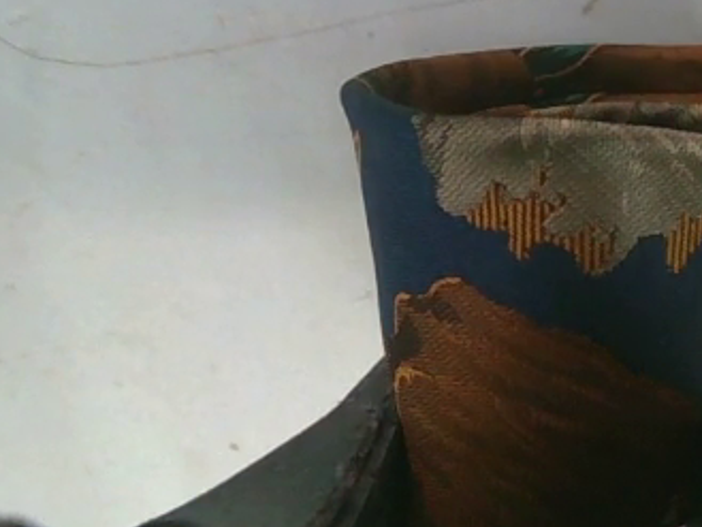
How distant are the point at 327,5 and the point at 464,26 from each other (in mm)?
27

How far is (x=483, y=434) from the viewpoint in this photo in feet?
0.350

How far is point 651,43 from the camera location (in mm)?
167

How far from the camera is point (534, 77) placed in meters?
0.154

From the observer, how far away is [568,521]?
10.6 centimetres

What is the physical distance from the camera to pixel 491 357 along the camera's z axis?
4.11 inches

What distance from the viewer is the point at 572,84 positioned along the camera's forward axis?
0.156 m

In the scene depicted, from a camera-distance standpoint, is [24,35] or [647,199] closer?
[647,199]

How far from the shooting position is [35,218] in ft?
0.708

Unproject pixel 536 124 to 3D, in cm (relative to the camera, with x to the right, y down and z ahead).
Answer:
(2.0, -1.5, 9.8)

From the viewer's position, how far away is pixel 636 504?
0.351 ft

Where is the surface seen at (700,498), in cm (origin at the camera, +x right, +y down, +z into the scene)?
(4.1, 2.8, 10.2)

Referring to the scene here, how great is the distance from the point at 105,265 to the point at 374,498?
14.0 cm

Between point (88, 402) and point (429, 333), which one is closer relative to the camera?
point (429, 333)

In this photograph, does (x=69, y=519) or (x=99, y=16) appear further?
(x=69, y=519)

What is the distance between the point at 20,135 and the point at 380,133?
12.4 cm
